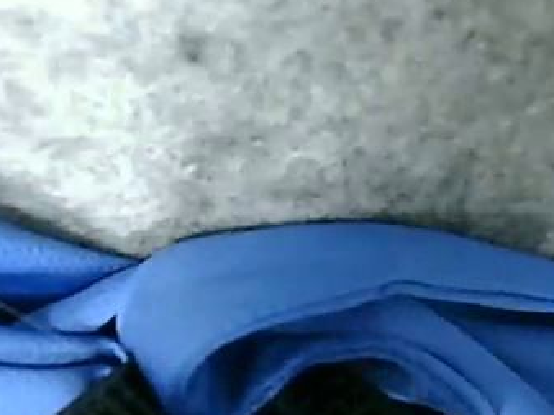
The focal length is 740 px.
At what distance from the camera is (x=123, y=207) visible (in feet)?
0.394

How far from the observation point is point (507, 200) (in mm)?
123

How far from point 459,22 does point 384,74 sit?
1.2cm

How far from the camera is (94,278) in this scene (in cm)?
12.1

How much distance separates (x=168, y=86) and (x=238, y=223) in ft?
0.090

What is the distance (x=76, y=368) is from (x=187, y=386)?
2.7 centimetres

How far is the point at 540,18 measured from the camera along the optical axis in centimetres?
10.1

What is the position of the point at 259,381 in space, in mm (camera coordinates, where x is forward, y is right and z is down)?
(110, -3, 26)

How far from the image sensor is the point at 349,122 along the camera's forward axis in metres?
0.111

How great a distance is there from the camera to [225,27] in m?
0.099

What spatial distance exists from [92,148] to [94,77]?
13mm

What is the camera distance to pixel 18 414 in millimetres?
123

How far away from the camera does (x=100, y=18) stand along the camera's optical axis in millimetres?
98

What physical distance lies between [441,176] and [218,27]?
0.043 m

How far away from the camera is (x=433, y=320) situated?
0.117 m

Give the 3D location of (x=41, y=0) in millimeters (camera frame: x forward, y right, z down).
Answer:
(96, -30, -27)

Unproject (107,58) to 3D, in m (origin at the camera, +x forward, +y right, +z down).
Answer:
(0.102, -0.023, -0.020)
